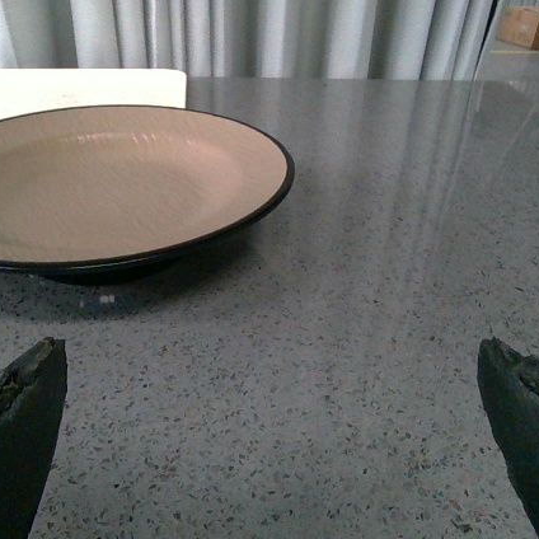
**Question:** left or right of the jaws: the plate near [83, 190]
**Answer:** Left

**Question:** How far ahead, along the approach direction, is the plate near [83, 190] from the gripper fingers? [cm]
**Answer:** 22.1 centimeters

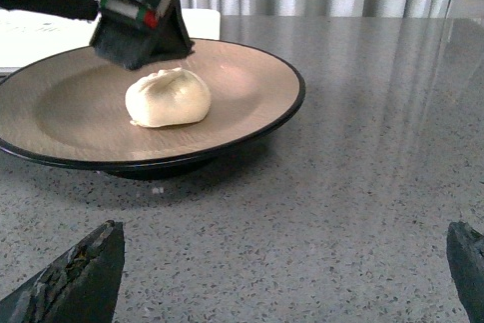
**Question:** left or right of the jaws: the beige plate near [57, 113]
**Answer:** Left

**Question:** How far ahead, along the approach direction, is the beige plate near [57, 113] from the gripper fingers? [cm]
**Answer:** 18.3 centimeters

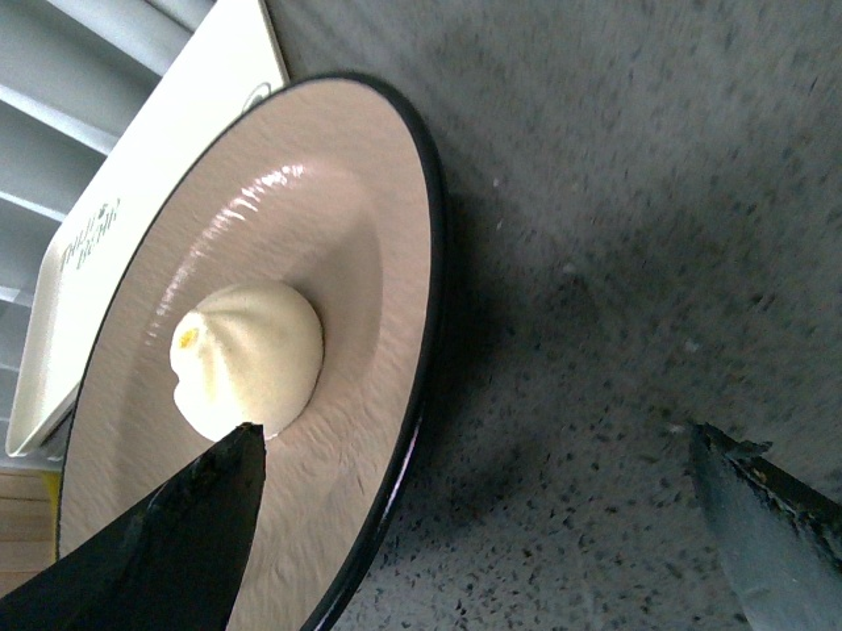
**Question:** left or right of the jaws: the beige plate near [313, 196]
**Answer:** Left

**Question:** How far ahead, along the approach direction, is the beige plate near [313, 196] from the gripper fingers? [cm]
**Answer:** 12.4 centimeters

